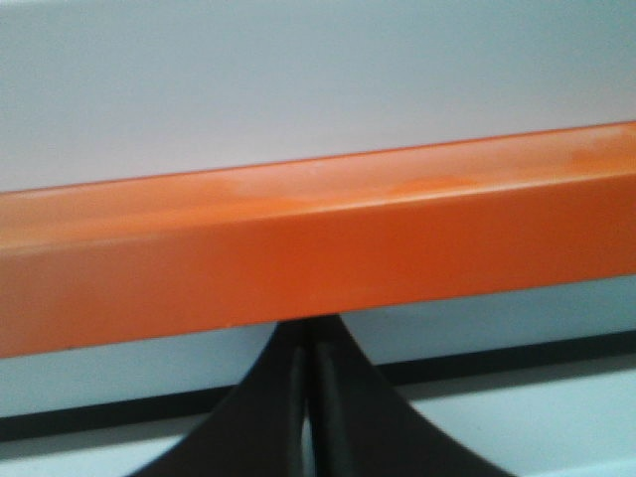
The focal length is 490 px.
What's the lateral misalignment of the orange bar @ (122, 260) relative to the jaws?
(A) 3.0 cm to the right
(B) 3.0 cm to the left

B

